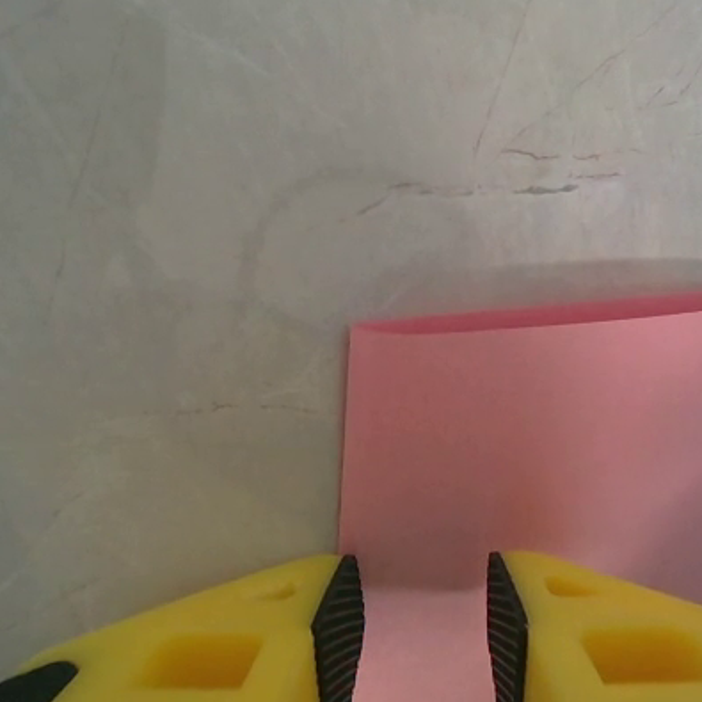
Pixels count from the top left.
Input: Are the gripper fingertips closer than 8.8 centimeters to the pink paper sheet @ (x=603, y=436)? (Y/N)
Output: Y
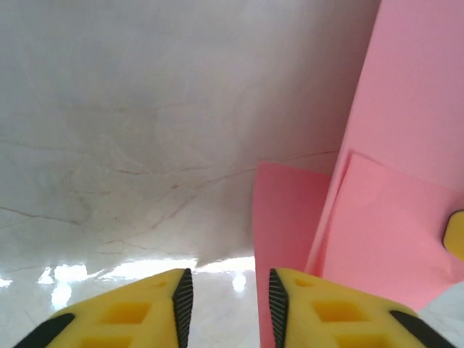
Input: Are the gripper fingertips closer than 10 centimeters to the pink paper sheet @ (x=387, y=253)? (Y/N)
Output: Y
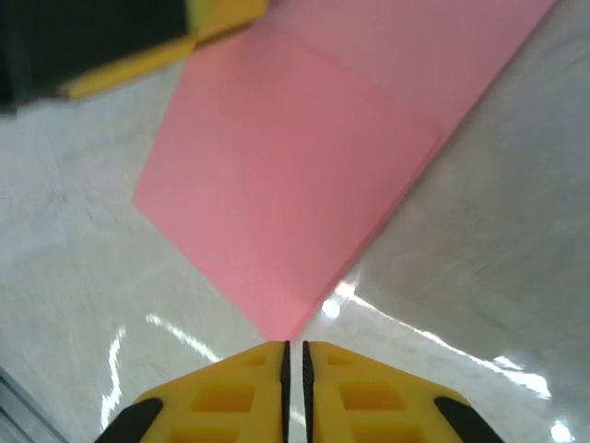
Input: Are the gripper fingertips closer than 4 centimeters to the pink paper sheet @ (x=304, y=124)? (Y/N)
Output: N
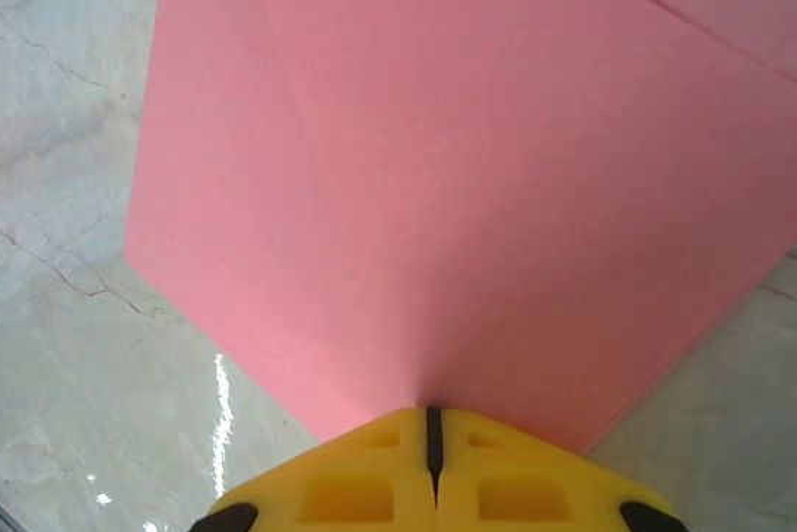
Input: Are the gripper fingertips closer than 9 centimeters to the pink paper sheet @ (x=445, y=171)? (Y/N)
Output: Y
